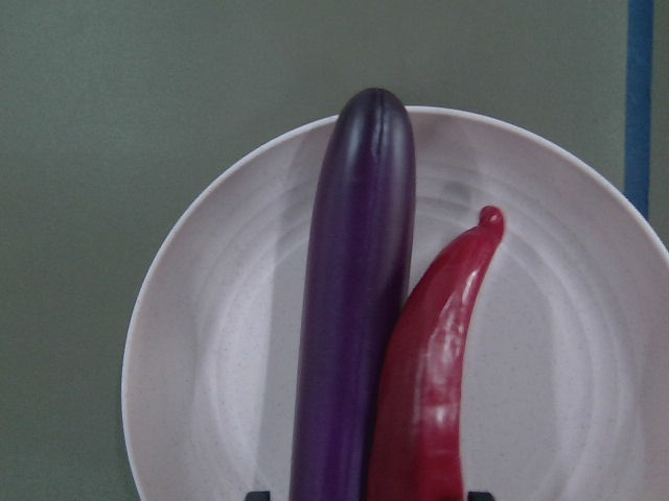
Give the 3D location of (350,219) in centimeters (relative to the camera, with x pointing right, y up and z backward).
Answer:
(0.6, 1.2, -17.7)

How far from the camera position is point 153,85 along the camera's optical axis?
0.242 meters

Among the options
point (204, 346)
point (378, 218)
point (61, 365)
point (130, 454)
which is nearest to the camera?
point (378, 218)

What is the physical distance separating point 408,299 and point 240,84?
0.431 feet

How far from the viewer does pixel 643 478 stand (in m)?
0.181

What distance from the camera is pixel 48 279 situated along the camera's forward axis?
0.244 m

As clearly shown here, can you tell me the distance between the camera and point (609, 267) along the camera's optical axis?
18.7 cm

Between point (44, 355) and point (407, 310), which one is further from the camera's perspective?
point (44, 355)

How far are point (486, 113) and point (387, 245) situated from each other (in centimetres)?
8.4

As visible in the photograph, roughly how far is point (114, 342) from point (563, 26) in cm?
25.3

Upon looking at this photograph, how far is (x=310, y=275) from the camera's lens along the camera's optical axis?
0.186m

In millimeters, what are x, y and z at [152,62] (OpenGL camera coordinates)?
(-91, 96, -243)

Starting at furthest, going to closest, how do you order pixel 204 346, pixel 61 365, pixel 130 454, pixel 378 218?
1. pixel 61 365
2. pixel 204 346
3. pixel 130 454
4. pixel 378 218

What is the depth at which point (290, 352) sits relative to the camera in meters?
0.218

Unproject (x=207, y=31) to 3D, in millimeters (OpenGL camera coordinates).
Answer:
(-63, 109, -239)

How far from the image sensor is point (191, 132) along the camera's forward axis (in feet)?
0.777

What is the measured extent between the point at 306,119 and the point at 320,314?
0.098m

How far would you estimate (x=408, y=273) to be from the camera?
18.9 cm

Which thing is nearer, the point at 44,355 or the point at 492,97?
the point at 492,97

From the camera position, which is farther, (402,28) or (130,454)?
(402,28)

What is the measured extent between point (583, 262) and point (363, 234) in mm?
90

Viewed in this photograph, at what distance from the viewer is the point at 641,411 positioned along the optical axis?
0.185 meters

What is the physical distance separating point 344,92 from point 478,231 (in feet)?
0.292
